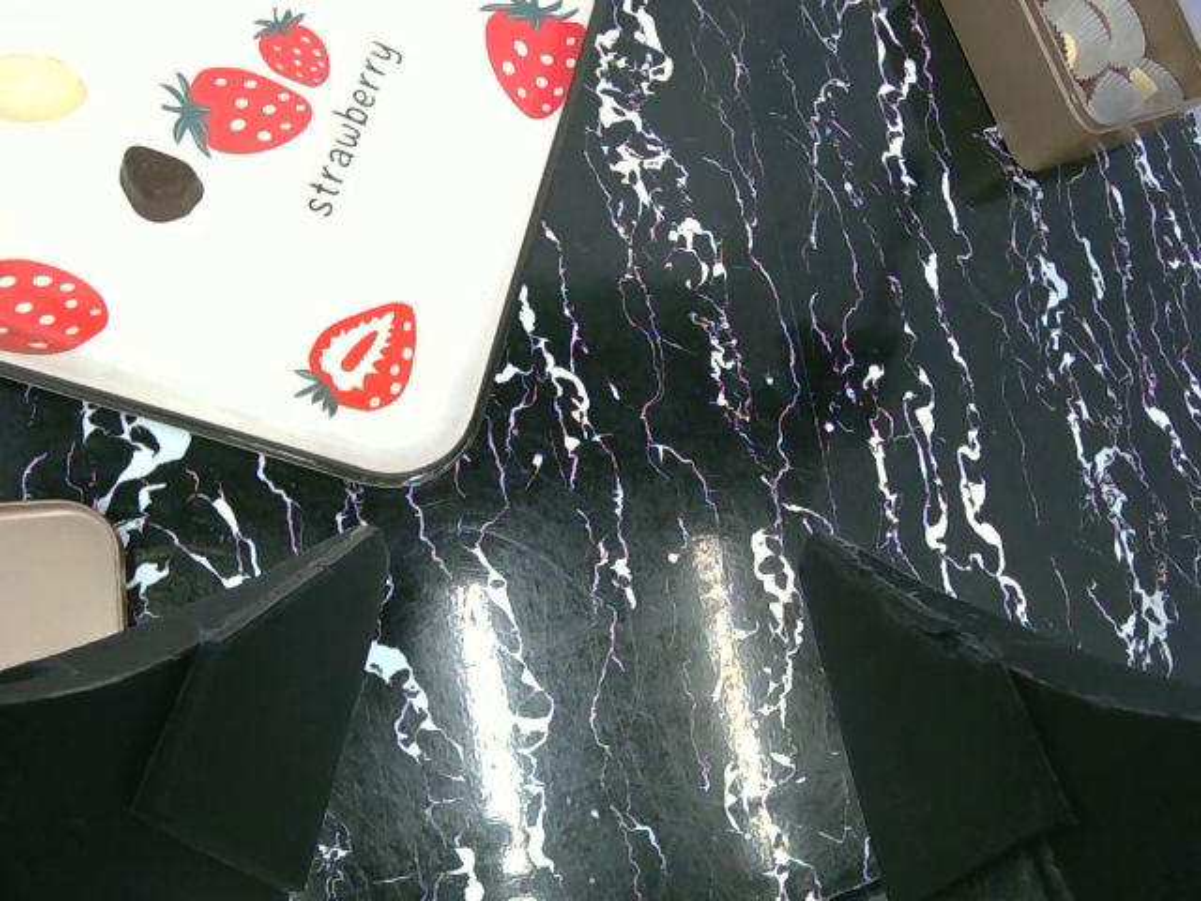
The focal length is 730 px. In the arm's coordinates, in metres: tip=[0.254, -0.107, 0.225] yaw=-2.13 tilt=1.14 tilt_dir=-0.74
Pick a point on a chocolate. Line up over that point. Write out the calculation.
Chocolate: at (164, 188)
Where the gripper would land: (430, 596)
Gap right in the picture ≈ -0.133 m
Gap up in the picture ≈ 0.179 m
Picture right, in the arm's axes = (cos(yaw), sin(yaw)) = (cos(-2.13), sin(-2.13)) = (-0.531, -0.848)
Picture up, in the arm's axes = (-sin(yaw), cos(yaw)) = (0.848, -0.531)
Move = gap right × picture right + gap up × picture up = -0.133 × (-0.531, -0.848) + 0.179 × (0.848, -0.531) = (0.222, 0.018) m
New position = tip + move = (0.254, -0.107) + (0.222, 0.018) = (0.476, -0.089) m
Length of the move = √(0.222² + 0.018²) = 0.223 m
Lined up to begin with (within 0.02 m)? 0.223 ≥ 0.02, so no
